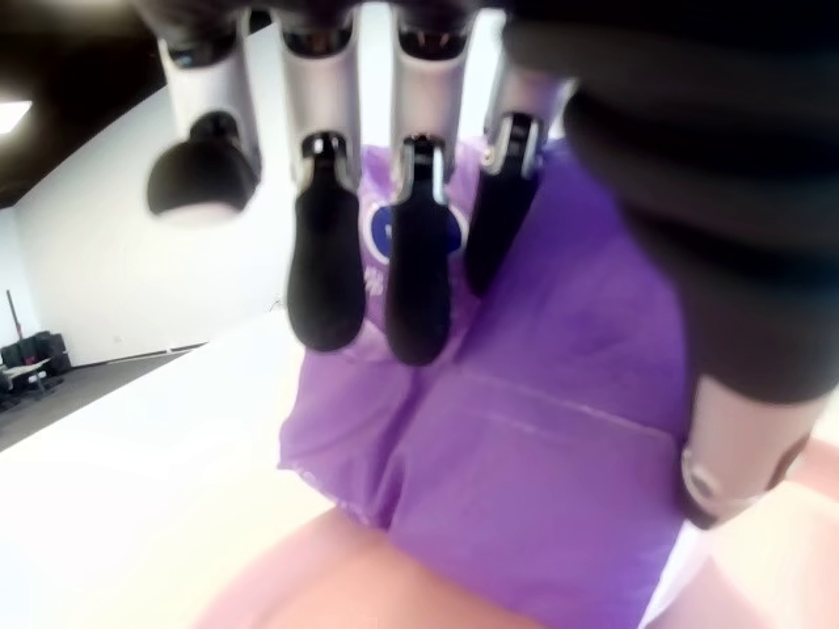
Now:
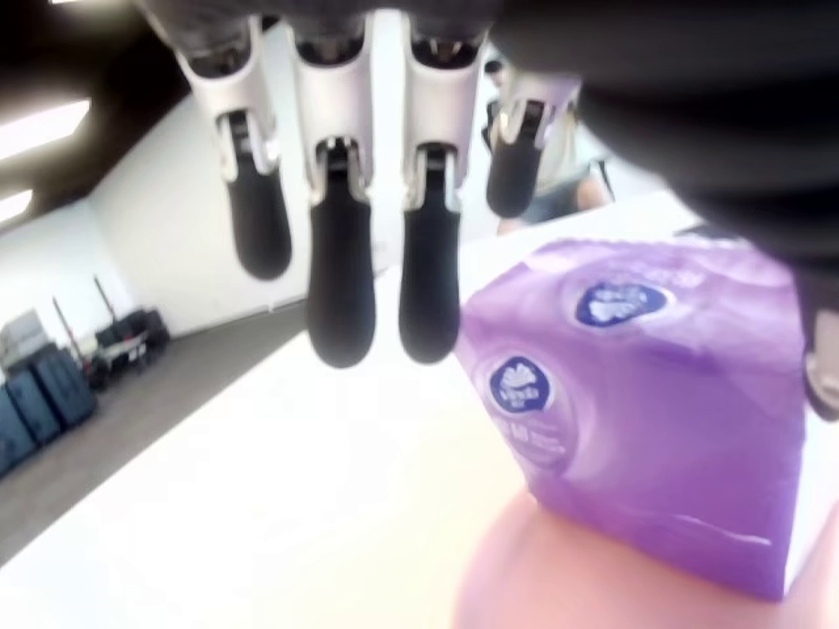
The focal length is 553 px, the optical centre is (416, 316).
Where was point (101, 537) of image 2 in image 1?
out of view
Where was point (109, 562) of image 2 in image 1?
out of view
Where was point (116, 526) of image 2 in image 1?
out of view
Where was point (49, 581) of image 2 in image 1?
out of view
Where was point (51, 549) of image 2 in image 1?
out of view
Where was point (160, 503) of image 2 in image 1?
out of view
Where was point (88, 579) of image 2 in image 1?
out of view
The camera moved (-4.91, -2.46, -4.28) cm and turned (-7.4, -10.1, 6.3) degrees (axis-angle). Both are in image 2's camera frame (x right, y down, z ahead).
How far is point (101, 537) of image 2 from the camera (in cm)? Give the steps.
In image 1: out of view, so can't triangulate
Estimated depth ≈ 39.5 cm
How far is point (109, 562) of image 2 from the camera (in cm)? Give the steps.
In image 1: out of view, so can't triangulate
Estimated depth ≈ 34.8 cm
